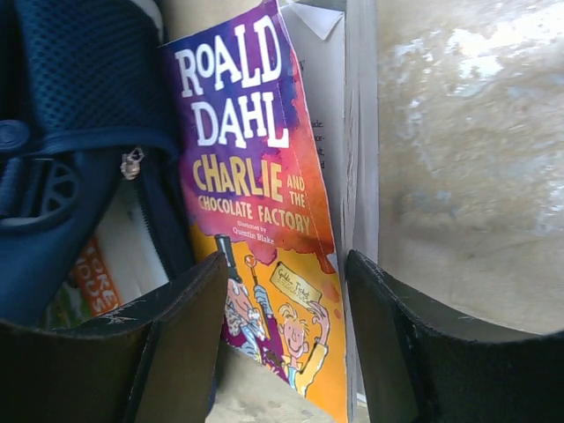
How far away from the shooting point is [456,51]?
130mm

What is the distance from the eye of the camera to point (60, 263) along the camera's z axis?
0.151 metres

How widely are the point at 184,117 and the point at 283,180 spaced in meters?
0.072

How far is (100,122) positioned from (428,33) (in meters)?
0.142

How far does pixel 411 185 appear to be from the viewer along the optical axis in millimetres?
155

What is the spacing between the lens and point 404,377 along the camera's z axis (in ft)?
0.250

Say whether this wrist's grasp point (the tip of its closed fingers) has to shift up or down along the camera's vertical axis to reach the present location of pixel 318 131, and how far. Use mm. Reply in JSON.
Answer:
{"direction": "up", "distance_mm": 56}

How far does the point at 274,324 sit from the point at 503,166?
0.134 metres

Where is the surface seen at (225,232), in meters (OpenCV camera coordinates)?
(-0.036, 0.008, 0.193)

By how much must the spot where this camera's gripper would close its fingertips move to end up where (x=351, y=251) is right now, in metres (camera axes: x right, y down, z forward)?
(0.028, -0.003, 0.001)

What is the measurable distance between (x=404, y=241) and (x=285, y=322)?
0.075 meters

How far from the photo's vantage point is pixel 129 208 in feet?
0.662

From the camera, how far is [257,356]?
21.0 cm

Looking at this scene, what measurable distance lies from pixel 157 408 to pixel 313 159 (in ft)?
0.341

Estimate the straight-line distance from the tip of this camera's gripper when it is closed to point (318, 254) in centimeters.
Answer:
1.7

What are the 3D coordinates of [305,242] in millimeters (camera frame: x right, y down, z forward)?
(8, 12, 161)

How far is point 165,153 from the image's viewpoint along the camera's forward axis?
0.649 feet

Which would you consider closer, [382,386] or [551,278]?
[382,386]

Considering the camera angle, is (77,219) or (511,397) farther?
(77,219)

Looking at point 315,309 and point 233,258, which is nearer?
point 315,309

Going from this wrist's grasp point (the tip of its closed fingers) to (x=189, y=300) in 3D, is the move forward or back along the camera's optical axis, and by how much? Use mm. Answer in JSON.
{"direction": "back", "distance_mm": 58}

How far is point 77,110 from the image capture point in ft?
0.476

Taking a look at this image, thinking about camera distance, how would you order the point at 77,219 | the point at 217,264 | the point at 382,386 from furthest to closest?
the point at 77,219, the point at 217,264, the point at 382,386

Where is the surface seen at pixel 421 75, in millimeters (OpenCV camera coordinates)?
(54, -57, 139)

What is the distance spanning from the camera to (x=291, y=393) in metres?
0.247

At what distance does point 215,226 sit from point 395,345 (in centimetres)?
13.5

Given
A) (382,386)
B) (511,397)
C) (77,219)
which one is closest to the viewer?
(511,397)
